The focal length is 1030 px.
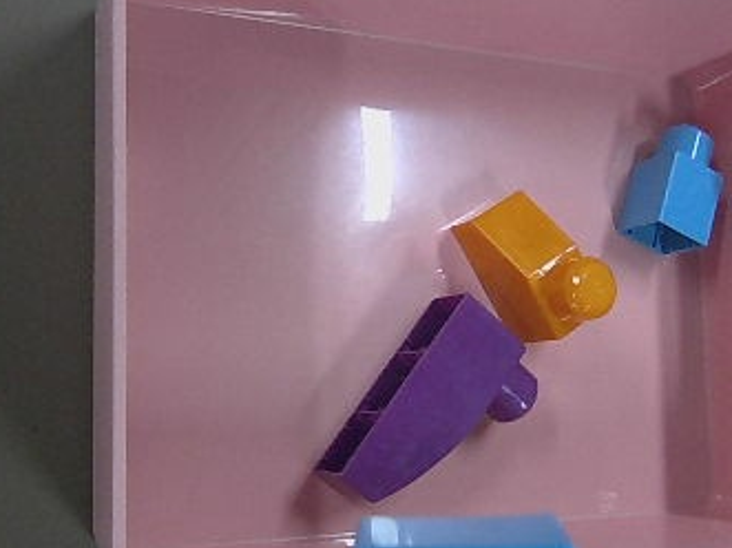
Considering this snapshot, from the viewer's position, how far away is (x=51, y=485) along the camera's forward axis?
15.36 inches

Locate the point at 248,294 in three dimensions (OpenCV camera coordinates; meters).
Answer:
(-0.049, 0.009, 0.430)

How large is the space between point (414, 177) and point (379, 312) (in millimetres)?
65

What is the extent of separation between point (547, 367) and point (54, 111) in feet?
0.804

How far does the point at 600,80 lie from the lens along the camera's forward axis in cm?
51.7

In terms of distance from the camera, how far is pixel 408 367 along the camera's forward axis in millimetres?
447

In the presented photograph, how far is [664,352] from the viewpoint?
1.676 feet

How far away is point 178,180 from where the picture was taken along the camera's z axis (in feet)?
1.391

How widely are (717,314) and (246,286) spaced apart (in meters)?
0.244

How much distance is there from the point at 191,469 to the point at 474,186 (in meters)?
0.183

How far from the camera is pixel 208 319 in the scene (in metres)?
0.421

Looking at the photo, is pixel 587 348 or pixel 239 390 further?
pixel 587 348

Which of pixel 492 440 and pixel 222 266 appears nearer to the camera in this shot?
pixel 222 266

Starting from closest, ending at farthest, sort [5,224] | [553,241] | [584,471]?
[5,224] < [553,241] < [584,471]

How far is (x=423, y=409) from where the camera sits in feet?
1.383

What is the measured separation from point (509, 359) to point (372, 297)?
0.066m

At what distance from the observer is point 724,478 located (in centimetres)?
50.7

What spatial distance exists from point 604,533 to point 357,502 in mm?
110

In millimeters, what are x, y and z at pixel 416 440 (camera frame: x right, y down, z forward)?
(21, 69, 419)

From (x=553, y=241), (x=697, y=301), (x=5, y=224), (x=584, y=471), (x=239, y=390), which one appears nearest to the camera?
(x=5, y=224)

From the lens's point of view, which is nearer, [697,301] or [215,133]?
[215,133]

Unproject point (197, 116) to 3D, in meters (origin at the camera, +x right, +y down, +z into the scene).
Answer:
(-0.069, -0.065, 0.431)

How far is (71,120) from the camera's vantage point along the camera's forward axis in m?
0.412
